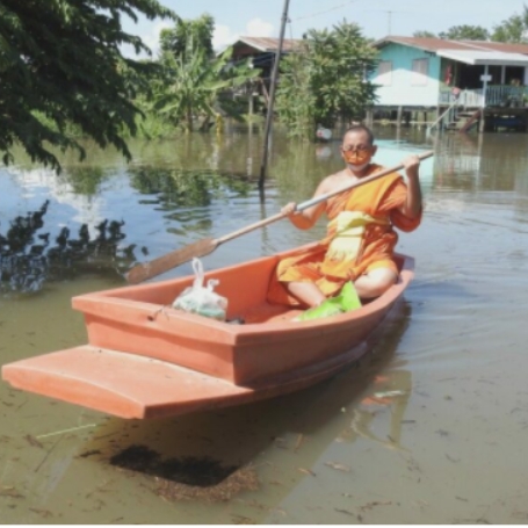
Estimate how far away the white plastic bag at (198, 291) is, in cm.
403.1
